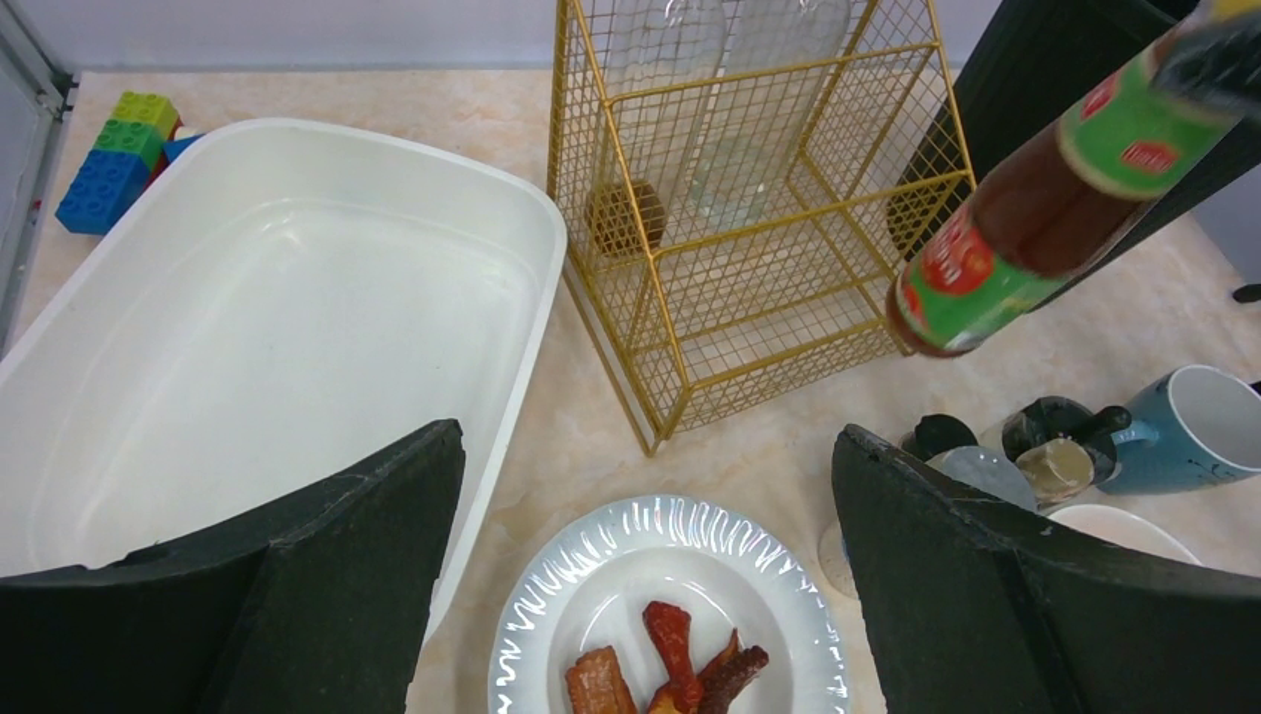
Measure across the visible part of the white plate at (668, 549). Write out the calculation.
Physical span: about 19.4 cm
Edge pixels: (506, 604), (824, 604)
Span in the image = 824 - 506 = 318 px
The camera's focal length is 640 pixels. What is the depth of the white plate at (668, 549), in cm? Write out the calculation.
Depth = focal length * physical span / span in the image = 640 * 19.4 / 318 = 39.0 cm
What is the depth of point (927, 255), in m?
0.294
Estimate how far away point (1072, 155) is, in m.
0.216
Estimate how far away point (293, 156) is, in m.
0.480
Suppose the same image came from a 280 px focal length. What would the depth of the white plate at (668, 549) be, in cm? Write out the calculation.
Depth = focal length * physical span / span in the image = 280 * 19.4 / 318 = 17.1 cm
